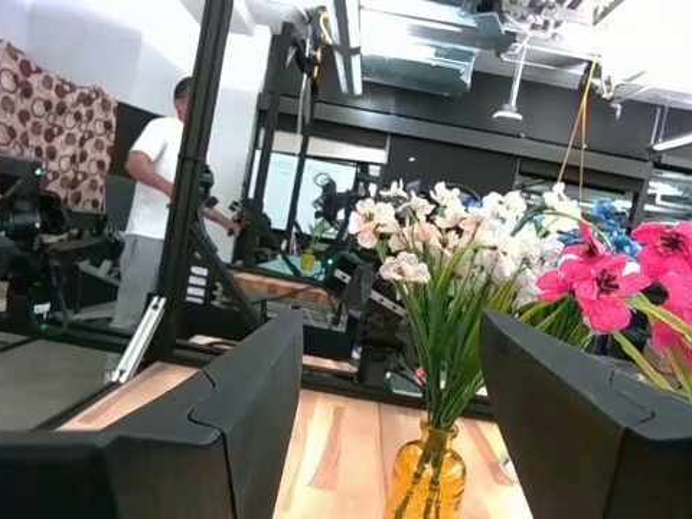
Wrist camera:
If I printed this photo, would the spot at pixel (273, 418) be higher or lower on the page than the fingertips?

lower

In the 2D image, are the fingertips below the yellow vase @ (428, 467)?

no

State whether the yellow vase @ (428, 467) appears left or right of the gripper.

right

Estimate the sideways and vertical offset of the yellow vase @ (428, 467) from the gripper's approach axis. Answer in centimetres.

4.7 to the right / 24.3 down

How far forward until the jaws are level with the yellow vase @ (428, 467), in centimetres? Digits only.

20.2

